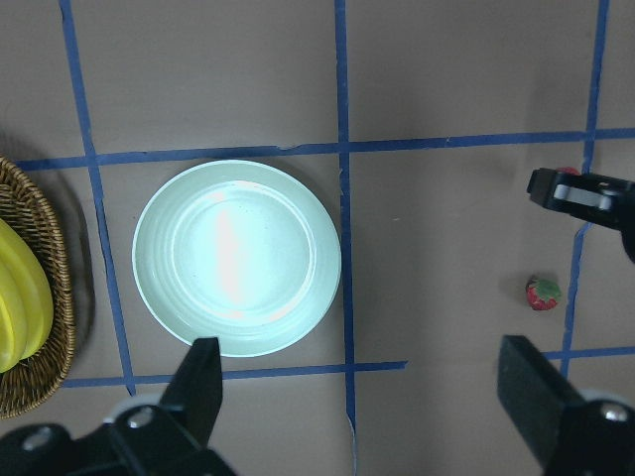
| camera depth of point column 317, row 45 (cm) | 42 |
| point column 516, row 416 camera range (cm) | 13 |
| more remote of point column 79, row 22 and point column 330, row 391 | point column 330, row 391 |
| point column 432, row 157 ↔ point column 467, row 140 distance (cm) | 4 |
| Distance (point column 79, row 22, point column 330, row 391) (cm) | 44 |
| distance from point column 302, row 378 to point column 516, row 416 (cm) | 40 |
| point column 467, row 140 depth from viewpoint (cm) | 45 |
| point column 302, row 378 camera range (cm) | 51 |
